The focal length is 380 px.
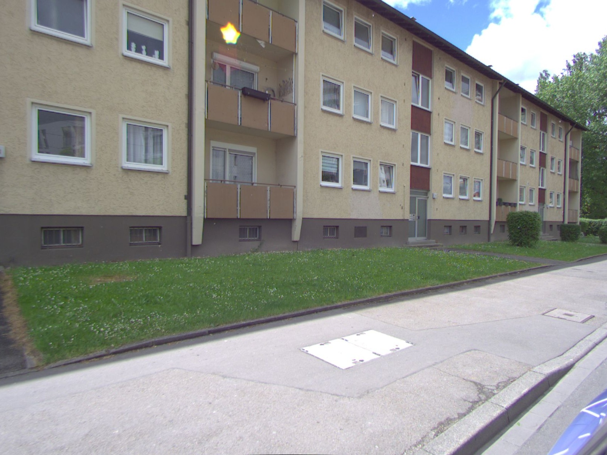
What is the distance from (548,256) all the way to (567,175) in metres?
22.7

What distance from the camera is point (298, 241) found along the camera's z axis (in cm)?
1334

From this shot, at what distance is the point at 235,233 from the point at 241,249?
20.7 inches

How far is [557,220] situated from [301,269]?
31.8 m

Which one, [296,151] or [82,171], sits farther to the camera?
[296,151]

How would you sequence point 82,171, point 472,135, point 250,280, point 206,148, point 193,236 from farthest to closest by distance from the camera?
point 472,135, point 206,148, point 193,236, point 82,171, point 250,280

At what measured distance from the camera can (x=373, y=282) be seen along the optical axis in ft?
24.9

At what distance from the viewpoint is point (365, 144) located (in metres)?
15.6

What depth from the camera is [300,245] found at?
13.4 meters

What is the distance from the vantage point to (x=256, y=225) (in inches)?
483

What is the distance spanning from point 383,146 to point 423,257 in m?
6.21

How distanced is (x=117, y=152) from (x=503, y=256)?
13100 mm

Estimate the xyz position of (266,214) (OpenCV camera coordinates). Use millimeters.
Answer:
(-1213, -404, 12120)

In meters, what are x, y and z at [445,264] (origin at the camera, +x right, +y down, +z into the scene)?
(3.97, 0.99, 10.69)

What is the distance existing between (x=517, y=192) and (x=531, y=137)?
4597mm

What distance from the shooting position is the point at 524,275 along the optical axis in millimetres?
10045

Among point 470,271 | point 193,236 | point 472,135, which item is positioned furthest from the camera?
point 472,135

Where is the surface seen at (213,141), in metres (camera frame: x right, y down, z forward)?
(-2.93, -2.70, 12.13)

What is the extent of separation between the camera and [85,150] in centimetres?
885

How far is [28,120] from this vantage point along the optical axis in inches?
319

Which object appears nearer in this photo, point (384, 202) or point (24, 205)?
point (24, 205)

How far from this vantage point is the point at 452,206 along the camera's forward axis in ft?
67.0

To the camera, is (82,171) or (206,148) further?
(206,148)
